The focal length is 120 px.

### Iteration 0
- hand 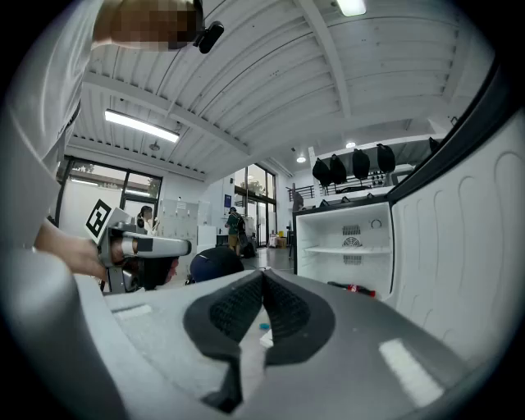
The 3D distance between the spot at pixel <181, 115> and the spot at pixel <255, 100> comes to 1.09 m.
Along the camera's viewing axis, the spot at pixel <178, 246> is 0.16 m out.
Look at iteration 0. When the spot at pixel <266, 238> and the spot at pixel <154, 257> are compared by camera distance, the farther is the spot at pixel <266, 238>.

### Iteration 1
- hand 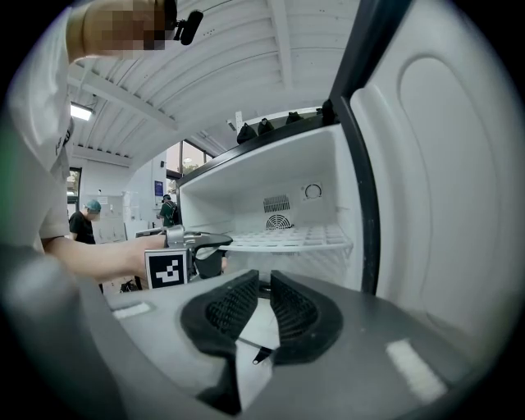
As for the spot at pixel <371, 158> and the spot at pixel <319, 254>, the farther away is the spot at pixel <319, 254>.
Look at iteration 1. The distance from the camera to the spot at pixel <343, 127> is 0.09 m.

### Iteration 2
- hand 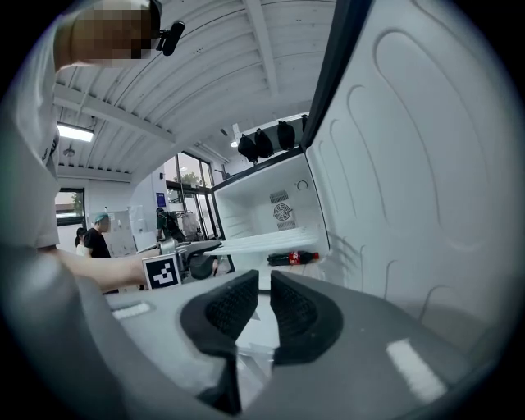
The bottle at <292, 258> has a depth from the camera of 0.52 m.
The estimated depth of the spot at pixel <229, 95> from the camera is 1.43 m.
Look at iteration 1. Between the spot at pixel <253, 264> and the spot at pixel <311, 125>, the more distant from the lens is the spot at pixel <253, 264>.
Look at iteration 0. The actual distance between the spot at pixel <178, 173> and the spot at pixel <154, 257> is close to 3.73 m.
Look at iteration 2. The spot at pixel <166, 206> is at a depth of 3.29 m.
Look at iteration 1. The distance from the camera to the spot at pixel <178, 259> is 0.13 m.
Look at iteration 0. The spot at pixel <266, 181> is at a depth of 6.01 m.
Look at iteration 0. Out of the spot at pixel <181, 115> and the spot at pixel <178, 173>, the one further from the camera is the spot at pixel <178, 173>.
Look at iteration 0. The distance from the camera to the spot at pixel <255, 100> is 1.43 m.
